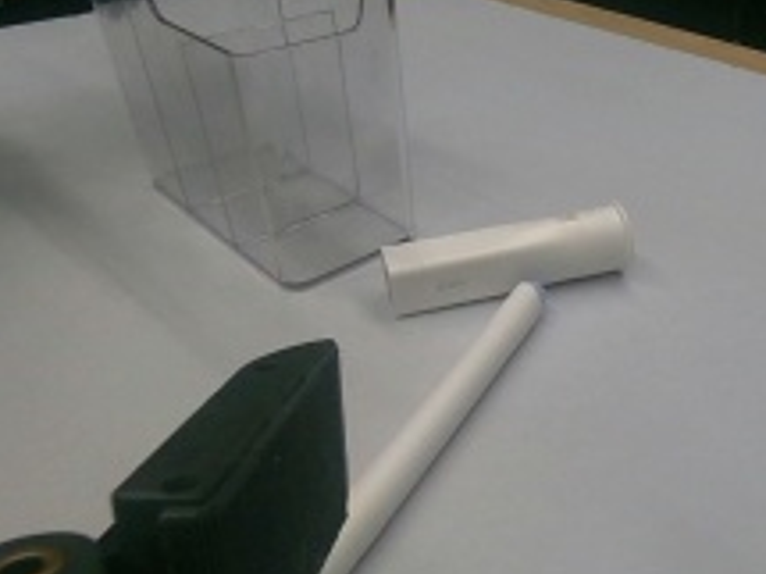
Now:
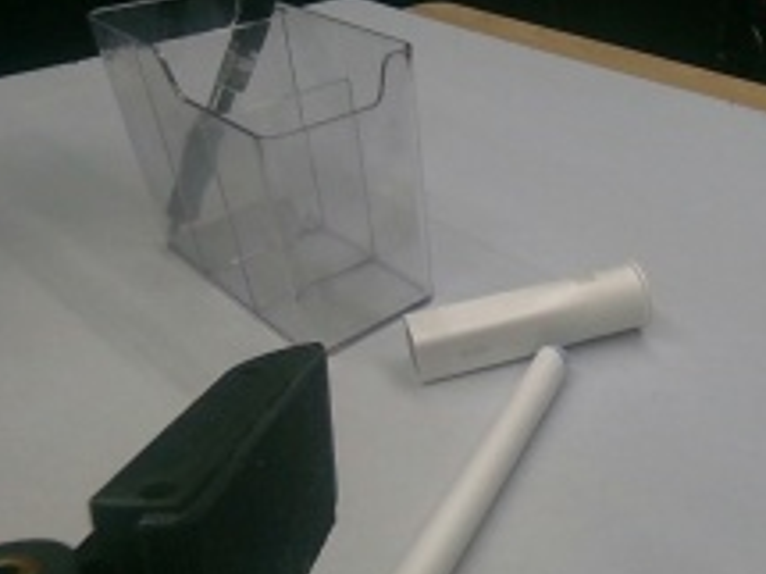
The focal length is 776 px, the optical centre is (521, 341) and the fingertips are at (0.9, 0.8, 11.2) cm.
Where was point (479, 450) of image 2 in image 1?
[447, 377]
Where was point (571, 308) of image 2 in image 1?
[551, 246]
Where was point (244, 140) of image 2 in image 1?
[218, 59]
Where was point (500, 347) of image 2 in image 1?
[477, 283]
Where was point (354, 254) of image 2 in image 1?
[337, 196]
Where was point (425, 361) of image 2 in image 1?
[400, 294]
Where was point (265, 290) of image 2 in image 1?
[246, 226]
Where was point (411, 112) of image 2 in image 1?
[392, 41]
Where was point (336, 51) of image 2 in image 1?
out of view
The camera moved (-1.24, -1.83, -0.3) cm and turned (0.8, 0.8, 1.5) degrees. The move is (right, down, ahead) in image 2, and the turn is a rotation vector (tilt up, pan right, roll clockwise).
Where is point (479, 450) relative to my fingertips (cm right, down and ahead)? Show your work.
Same point in image 1: (447, 377)
Lens distortion: small
Without the rotation = (447, 377) rotated by (-0.8, -0.8, -1.5) degrees = (437, 390)
Shift in y = 390 - 450 = -60 px
Pixels from centre = 390 - 341 = 49 px
Depth = (focal length · move down - pixels from centre · move ahead) / shift = (776 · (-1.83) - 49 · (-0.3)) / (-60) = (-1420.08 - (-14.7)) / (-60) = -1405.38 / (-60) = 23.4 cm
Right of the camera = (x - centre x) · depth / focal length = (479 - 521) · 23.4 / 776 = -1.3 cm
Down from the camera = (y - centre y) · depth / focal length = (450 - 341) · 23.4 / 776 = 3.3 cm
From the fingertips = (right, down, depth) - fingertips = (-1.3, 3.3, 23.4) - (0.9, 0.8, 11.2) = (-2.2, 2.5, 12.2) cm
Would closing now pinch that exact spot? no
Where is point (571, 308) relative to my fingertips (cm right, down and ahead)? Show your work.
Same point in image 1: (551, 246)
Lens distortion: small
Without the rotation = (551, 246) rotated by (-0.8, -0.8, -1.5) degrees = (538, 256)
Shift in y = 256 - 308 = -52 px
Pixels from centre = 256 - 341 = -85 px
Depth = (focal length · move down - pixels from centre · move ahead) / shift = (776 · (-1.83) - (-85) · (-0.3)) / (-52) = (-1420.08 - 25.5) / (-52) = -1445.58 / (-52) = 27.8 cm
Right of the camera = (x - centre x) · depth / focal length = (571 - 521) · 27.8 / 776 = 1.8 cm
Down from the camera = (y - centre y) · depth / focal length = (308 - 341) · 27.8 / 776 = -1.2 cm
From the fingertips = (right, down, depth) - fingertips = (1.8, -1.2, 27.8) - (0.9, 0.8, 11.2) = (0.9, -2.0, 16.6) cm
Would closing now pinch that exact spot? no
